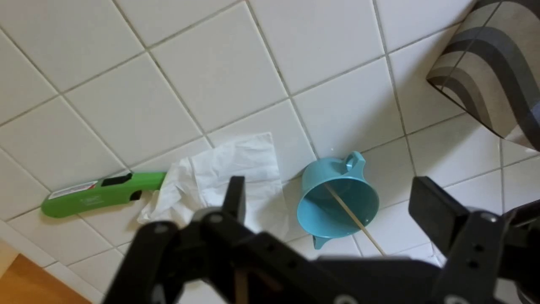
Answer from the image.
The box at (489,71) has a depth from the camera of 26.7 cm.
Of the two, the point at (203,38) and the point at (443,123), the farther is the point at (443,123).
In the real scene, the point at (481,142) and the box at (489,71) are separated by 16.7 cm, point to point.
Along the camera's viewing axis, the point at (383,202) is 45.0 cm out.
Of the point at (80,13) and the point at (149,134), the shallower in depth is the point at (80,13).
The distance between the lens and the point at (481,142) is 39.9 cm.
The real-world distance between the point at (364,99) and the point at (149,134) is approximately 25.4 cm.
